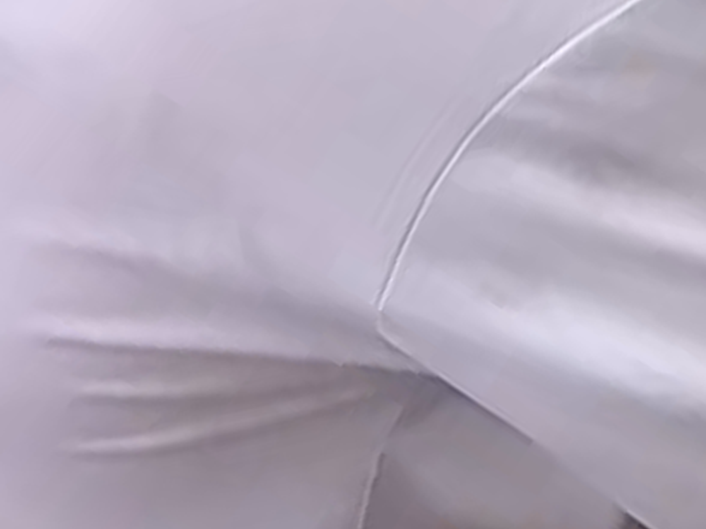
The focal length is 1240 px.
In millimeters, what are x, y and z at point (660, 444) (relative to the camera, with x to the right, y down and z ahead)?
(76, 45, 305)

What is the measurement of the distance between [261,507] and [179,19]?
188 millimetres

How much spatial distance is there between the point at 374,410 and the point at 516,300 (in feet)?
0.355

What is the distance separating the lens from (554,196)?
28.8 cm

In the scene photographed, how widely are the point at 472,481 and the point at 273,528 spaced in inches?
2.64

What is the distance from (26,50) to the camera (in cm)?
33.7

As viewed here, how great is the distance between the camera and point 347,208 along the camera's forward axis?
31.3 centimetres

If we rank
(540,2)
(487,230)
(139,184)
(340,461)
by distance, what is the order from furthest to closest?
(340,461) → (139,184) → (487,230) → (540,2)

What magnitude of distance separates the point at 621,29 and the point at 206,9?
0.100m

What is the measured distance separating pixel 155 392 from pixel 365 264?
0.095m

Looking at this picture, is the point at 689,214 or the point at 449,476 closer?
the point at 689,214

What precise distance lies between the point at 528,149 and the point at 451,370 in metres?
0.067

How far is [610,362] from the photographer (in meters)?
0.300

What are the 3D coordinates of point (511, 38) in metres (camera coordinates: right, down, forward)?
(0.035, -0.050, 0.273)

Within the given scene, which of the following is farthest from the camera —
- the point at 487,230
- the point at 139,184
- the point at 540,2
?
the point at 139,184

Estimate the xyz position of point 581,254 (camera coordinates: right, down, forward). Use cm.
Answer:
(5.4, -0.2, 29.2)

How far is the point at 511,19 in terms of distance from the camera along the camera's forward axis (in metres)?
0.271

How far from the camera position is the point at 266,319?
0.347 m

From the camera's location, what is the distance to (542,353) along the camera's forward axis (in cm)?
30.8

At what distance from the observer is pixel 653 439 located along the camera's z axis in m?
0.305

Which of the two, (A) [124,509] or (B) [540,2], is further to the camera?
(A) [124,509]

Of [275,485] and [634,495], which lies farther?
[275,485]

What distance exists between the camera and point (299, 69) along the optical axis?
0.300 m
